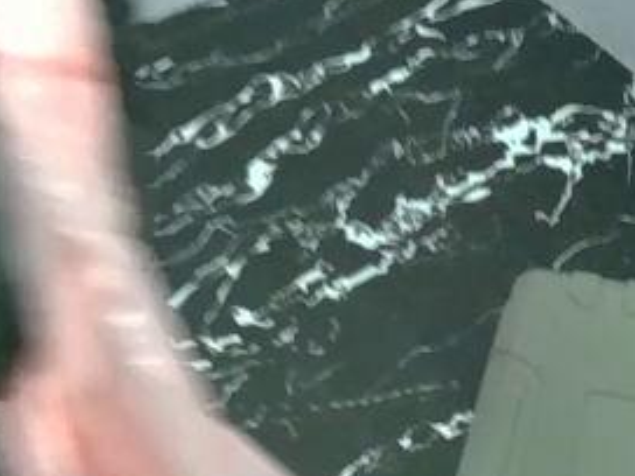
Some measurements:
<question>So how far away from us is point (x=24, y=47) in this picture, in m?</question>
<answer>0.083</answer>
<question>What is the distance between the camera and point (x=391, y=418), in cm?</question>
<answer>48.1</answer>
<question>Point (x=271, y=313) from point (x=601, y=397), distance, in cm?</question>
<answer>18.7</answer>
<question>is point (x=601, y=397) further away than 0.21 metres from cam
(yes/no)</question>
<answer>Yes</answer>
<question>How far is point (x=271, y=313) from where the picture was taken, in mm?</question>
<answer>534</answer>
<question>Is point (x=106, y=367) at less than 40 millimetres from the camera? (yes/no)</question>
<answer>No</answer>
